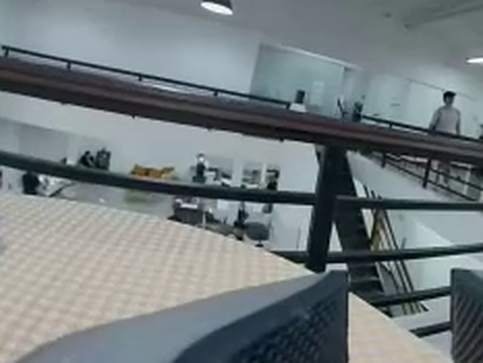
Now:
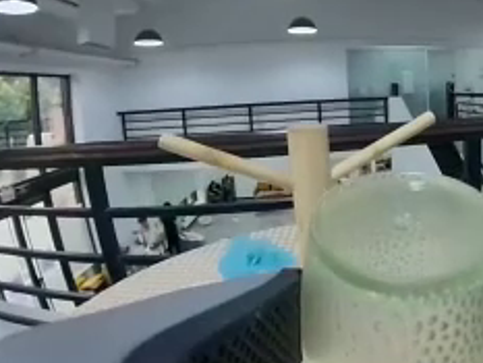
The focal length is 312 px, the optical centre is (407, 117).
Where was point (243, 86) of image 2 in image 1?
[140, 53]
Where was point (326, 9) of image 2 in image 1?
out of view
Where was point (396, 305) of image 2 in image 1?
out of view
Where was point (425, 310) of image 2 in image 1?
out of view
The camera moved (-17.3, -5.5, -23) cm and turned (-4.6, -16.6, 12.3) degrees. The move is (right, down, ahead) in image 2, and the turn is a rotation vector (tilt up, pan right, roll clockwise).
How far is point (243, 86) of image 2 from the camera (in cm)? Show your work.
Match in image 1: (140, 53)
Lens distortion: too large to triangulate
Estimated depth ≈ 599.3 cm
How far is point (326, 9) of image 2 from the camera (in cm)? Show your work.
Match in image 1: out of view, so can't triangulate
Estimated depth ≈ 605.2 cm
